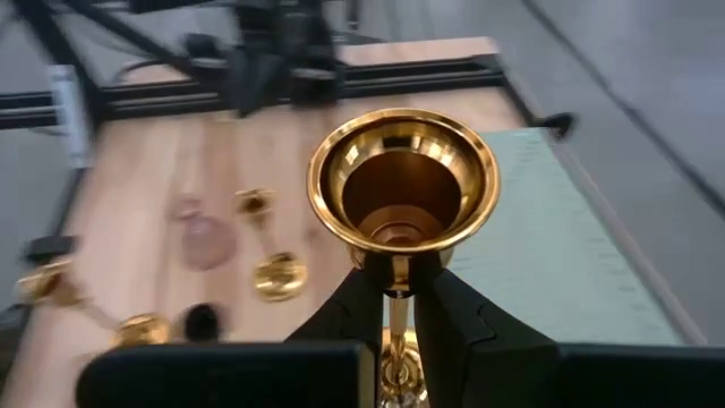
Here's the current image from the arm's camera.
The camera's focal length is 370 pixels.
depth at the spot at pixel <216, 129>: 0.631 m.
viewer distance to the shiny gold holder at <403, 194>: 0.102 m.
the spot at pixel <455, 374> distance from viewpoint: 0.063 m.
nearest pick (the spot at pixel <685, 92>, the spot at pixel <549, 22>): The spot at pixel <685, 92>.
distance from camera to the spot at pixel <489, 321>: 0.065 m.
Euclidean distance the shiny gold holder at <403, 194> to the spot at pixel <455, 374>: 0.051 m.
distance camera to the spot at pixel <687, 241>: 1.552 m.
